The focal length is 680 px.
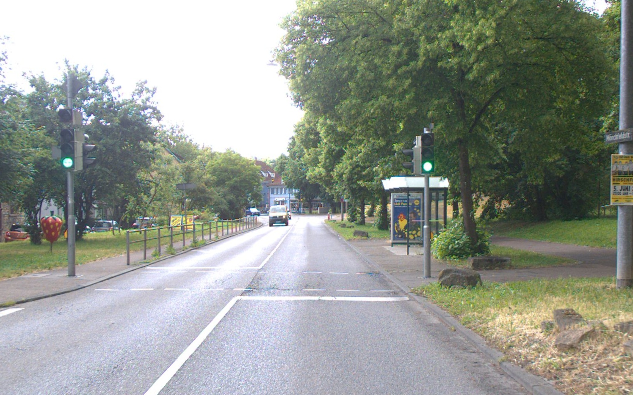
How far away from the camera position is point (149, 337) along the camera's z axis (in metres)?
8.83

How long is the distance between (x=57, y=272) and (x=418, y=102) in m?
10.9

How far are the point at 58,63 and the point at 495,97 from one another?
18.9 meters

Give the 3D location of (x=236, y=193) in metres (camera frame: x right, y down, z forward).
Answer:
(-8.64, -0.38, 74.46)

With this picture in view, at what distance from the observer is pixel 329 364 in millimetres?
7028

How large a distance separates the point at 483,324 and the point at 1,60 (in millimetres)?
16627

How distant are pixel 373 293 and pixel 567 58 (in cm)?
1206

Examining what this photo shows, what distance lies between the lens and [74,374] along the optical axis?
22.1 feet

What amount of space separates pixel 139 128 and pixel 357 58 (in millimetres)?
13953

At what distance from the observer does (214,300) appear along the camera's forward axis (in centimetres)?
1239

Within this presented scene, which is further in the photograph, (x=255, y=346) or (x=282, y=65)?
(x=282, y=65)

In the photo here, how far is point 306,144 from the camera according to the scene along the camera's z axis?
58.2 meters

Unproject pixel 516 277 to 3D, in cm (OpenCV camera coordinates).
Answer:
(446, 170, 1513)

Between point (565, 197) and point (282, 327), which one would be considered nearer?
point (282, 327)

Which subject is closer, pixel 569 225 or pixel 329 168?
pixel 569 225

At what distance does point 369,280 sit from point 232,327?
290 inches

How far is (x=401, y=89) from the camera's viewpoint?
59.4 feet

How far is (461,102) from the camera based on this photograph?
69.3 feet

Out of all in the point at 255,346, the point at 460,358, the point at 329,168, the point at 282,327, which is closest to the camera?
the point at 460,358

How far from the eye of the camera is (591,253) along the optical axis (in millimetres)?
21695

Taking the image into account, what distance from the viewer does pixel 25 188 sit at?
22.9 metres

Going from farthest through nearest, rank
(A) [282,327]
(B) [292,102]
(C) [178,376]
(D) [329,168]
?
1. (D) [329,168]
2. (B) [292,102]
3. (A) [282,327]
4. (C) [178,376]

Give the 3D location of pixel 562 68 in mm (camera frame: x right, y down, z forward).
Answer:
(7677, -3829, 21265)
